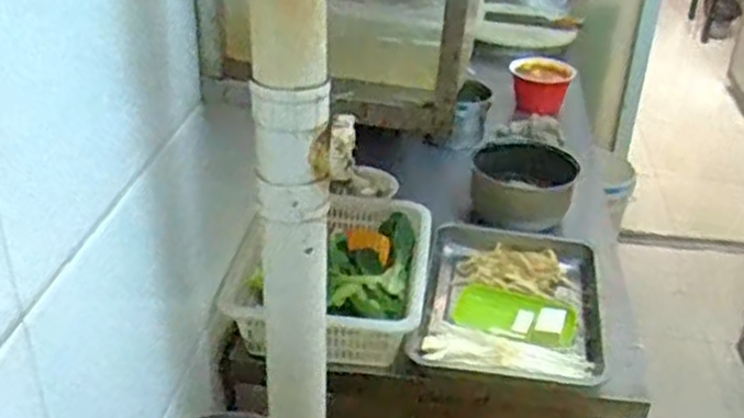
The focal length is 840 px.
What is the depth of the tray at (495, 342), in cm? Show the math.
Opposite edges: (406, 345), (602, 345)
Real span: about 31.6 cm
Span in pixels = 602 - 406 = 196 px
Depth = focal length * real span / span in pixels = 840 * 31.6 / 196 = 135.4 cm
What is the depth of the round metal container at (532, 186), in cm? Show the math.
Opposite edges: (470, 184), (576, 184)
Real span: about 20.0 cm
Span in pixels = 576 - 470 = 106 px
Depth = focal length * real span / span in pixels = 840 * 20.0 / 106 = 158.5 cm
